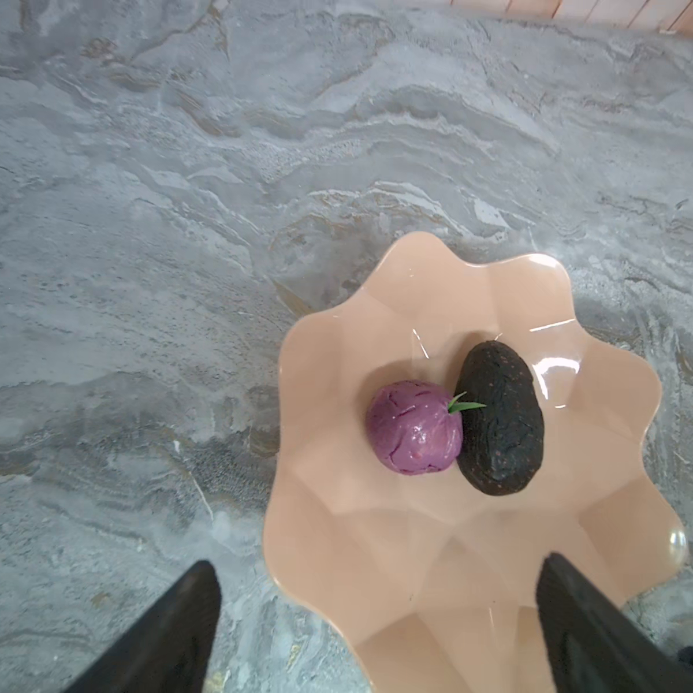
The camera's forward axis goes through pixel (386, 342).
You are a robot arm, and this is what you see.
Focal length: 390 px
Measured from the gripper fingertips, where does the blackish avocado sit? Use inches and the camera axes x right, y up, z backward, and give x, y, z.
(2.9, 0.6, -5.3)

